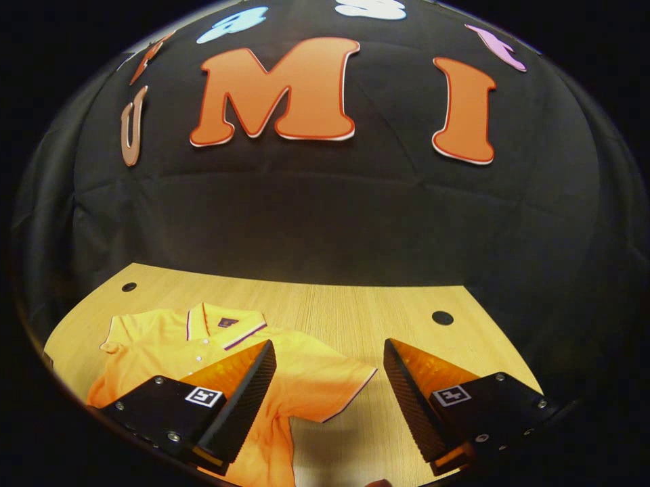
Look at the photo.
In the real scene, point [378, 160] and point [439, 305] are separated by 38.2 cm, point to point.
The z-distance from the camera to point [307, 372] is 27.1 cm.
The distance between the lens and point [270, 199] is 43.6 cm.
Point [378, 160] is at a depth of 38.0 cm.
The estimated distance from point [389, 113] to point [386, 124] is 2.7 cm.
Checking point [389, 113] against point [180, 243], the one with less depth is point [389, 113].
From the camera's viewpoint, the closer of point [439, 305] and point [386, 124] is point [386, 124].
